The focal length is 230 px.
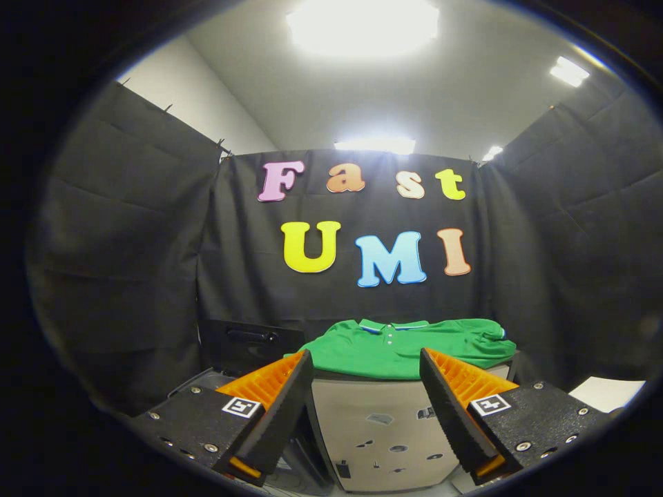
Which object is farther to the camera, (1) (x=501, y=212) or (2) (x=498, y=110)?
(2) (x=498, y=110)

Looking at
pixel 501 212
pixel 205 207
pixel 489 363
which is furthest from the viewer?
pixel 205 207

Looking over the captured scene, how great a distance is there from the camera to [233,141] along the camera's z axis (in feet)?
6.167

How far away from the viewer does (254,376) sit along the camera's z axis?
105mm

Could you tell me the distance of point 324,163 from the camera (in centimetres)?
140.2

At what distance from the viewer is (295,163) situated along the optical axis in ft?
4.609

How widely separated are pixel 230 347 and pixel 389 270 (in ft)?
2.747

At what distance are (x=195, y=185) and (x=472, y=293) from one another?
1729 mm

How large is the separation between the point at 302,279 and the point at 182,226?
0.757 metres

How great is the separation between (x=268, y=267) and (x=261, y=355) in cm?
63.8

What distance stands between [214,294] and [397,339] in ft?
3.250

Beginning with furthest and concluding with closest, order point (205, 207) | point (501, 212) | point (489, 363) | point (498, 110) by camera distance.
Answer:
point (498, 110) → point (205, 207) → point (501, 212) → point (489, 363)

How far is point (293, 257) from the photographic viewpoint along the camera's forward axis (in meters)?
1.204

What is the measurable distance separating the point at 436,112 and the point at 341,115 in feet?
3.810

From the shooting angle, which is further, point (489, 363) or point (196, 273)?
point (196, 273)

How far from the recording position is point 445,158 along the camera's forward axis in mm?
1289

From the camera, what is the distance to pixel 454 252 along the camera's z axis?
41.33 inches

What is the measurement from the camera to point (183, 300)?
37.00 inches

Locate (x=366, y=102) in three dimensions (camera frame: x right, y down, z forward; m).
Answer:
(0.303, -1.957, 2.090)

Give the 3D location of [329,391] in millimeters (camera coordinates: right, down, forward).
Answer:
(-16, 269, 306)

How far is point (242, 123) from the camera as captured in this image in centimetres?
201.6

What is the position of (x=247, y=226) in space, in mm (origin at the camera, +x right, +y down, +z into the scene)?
(-484, -143, 1231)

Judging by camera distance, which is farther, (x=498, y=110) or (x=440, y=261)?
(x=498, y=110)
